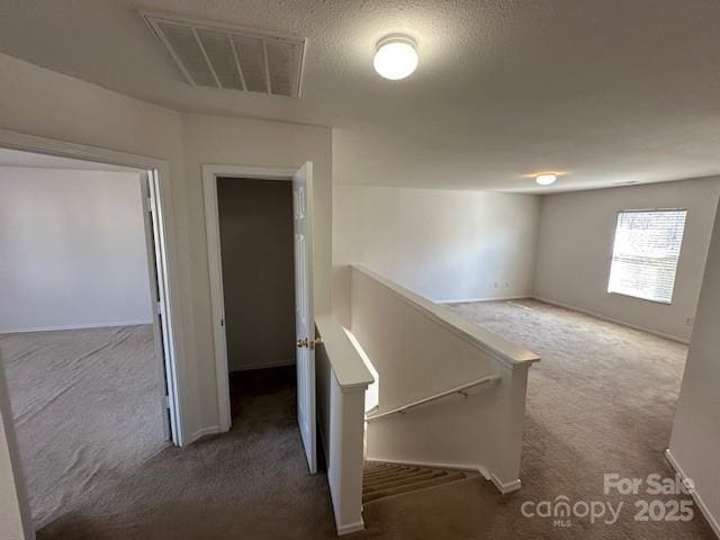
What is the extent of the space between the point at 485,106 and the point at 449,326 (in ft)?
5.12

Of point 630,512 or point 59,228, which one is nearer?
point 630,512

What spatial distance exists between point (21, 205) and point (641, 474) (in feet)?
24.9

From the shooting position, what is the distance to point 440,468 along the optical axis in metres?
2.33

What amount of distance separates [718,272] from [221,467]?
136 inches

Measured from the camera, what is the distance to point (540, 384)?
10.6 feet

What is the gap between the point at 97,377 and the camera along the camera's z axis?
124 inches

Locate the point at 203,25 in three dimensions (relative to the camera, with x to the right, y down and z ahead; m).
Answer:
(-0.58, -0.90, 1.08)

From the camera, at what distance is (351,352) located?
1.84 meters

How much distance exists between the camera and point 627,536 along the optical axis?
5.25ft

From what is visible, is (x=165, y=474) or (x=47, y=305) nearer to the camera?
(x=165, y=474)

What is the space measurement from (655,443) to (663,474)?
40 cm

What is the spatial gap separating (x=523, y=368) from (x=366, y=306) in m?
3.10

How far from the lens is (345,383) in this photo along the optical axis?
4.87 feet

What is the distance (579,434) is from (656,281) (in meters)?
4.08

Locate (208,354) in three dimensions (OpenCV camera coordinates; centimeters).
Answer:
(-118, 66, 229)

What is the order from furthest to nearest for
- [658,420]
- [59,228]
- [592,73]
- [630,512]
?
[59,228], [658,420], [630,512], [592,73]

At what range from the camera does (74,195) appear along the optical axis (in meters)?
4.47

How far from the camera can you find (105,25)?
1104mm

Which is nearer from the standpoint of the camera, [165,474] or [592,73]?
[592,73]

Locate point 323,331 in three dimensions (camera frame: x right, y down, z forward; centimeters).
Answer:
(-27, 46, 218)

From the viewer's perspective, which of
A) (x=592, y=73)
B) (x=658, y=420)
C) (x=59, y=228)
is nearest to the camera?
(x=592, y=73)

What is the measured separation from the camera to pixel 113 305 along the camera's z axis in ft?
15.7
